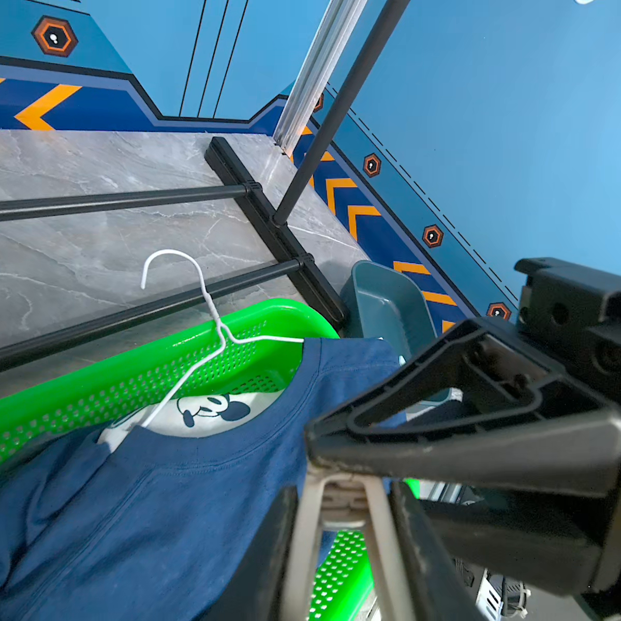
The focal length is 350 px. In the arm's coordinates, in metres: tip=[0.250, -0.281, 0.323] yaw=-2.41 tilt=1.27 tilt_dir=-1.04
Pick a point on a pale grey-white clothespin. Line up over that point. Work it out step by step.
Pale grey-white clothespin: pixel (339, 516)
Going straight down, the gripper lands at: (346, 501)
Offset right in the picture ≈ -0.002 m
Offset up in the picture ≈ -0.004 m
Picture right, in the arm's axes = (cos(yaw), sin(yaw)) = (cos(-2.41), sin(-2.41)) = (-0.744, -0.668)
Picture up, in the arm's axes = (-sin(yaw), cos(yaw)) = (0.668, -0.744)
Move = offset right × picture right + offset up × picture up = -0.002 × (-0.744, -0.668) + (-0.004) × (0.668, -0.744) = (-0.001, 0.004) m
Goal = tip + move = (0.250, -0.281) + (-0.001, 0.004) = (0.249, -0.277) m
Length of the move = √((-0.001)² + 0.004²) = 0.004 m
Lined up to begin with (within 0.02 m)? 0.004 < 0.02, so yes
